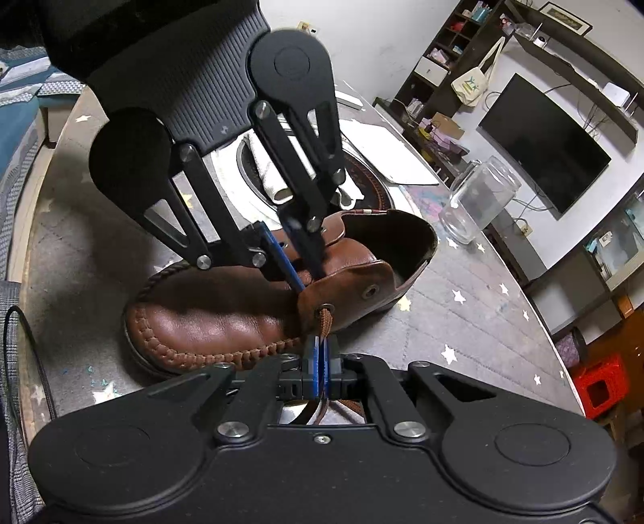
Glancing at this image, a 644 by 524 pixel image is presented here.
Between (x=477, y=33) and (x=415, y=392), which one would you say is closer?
(x=415, y=392)

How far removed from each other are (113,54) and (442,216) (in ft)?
1.610

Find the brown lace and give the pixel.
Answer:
(325, 323)

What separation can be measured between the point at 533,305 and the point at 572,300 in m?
0.325

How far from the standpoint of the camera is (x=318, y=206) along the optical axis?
0.165m

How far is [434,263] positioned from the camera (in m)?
0.387

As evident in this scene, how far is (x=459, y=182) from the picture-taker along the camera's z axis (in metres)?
0.486

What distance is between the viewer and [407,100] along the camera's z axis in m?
2.329

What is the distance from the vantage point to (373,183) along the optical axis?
1.480ft

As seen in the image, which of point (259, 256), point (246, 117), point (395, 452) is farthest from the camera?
point (259, 256)

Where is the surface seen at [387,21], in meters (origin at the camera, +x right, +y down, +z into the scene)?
(0.490, -1.858, 1.657)

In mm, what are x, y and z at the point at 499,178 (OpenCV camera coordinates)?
(273, -136, 388)

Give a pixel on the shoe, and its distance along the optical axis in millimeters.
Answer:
[209,319], 172 millimeters

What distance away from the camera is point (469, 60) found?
1.773m

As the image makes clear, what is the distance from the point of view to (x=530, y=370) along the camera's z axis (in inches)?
13.71

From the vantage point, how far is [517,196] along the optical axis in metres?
1.921

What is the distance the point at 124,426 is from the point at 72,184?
284 mm

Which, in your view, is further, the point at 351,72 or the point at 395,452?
the point at 351,72

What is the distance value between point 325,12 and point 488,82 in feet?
4.655
